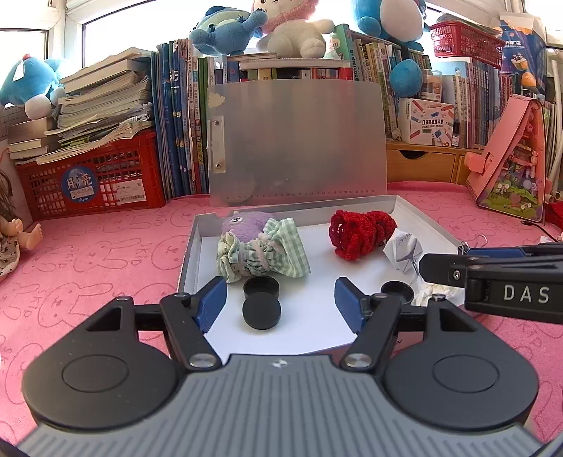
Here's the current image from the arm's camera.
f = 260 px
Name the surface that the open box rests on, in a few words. A pink patterned tablecloth
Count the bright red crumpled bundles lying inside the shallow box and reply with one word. One
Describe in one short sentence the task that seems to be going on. A gripper seems to be picking up or sorting small items in an open box.
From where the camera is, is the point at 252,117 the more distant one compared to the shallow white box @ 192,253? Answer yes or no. yes
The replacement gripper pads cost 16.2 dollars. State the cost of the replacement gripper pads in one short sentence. The replacement gripper pads cost 16.2 dollars.
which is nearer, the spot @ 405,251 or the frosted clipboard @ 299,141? spot @ 405,251
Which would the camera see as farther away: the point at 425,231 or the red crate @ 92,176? red crate @ 92,176
